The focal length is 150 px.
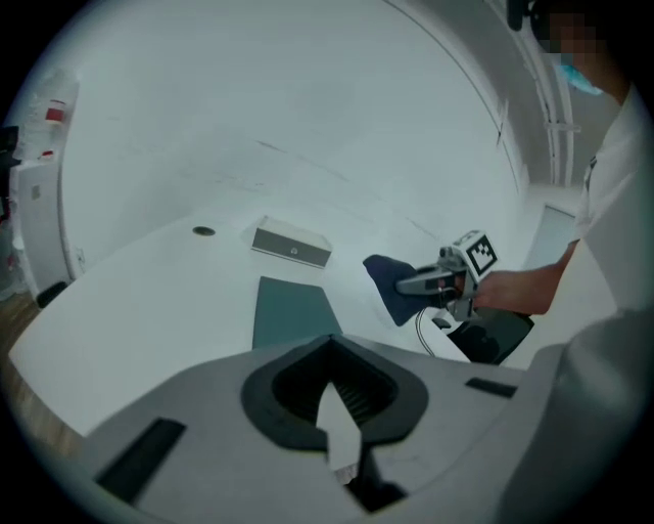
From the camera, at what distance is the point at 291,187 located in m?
0.508

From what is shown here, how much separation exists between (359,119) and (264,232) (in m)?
0.544

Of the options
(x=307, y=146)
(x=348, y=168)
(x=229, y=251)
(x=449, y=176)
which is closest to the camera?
(x=229, y=251)

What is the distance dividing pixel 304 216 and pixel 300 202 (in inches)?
2.14

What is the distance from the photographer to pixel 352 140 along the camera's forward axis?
487mm

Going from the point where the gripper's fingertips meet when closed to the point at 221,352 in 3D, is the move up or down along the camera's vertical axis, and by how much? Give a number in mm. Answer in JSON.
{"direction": "down", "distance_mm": 57}

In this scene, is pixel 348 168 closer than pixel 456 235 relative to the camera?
Yes

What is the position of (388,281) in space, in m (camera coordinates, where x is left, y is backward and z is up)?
(-0.110, -0.272, -0.039)

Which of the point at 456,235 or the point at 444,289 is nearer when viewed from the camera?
the point at 444,289

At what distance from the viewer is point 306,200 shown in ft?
1.771

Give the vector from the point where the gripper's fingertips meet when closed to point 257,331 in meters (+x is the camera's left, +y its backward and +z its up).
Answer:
(0.107, -0.081, -0.044)

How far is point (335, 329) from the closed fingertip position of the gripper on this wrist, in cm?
17.1

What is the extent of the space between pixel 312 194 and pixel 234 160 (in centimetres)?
29.6

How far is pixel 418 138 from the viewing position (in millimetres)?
538

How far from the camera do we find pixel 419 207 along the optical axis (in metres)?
0.700

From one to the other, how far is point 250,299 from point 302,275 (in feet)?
0.592

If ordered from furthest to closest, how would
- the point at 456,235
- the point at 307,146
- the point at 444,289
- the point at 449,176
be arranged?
the point at 456,235 > the point at 449,176 > the point at 307,146 > the point at 444,289

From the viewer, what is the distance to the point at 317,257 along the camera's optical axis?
0.487 m

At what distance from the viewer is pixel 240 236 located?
454mm

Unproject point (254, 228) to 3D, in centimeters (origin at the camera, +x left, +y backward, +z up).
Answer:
(26.9, -52.4, 11.7)

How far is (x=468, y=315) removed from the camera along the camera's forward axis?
21.7 centimetres

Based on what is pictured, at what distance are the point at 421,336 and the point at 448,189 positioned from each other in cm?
81.0

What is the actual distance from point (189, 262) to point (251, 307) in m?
0.166

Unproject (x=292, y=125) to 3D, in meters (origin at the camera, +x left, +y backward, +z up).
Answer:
(0.121, -0.414, 0.456)

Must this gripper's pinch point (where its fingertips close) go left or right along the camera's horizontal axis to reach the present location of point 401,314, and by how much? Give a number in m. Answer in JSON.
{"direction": "right", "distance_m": 0.124}

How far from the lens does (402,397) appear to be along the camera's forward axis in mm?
41

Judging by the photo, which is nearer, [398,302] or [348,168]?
[398,302]
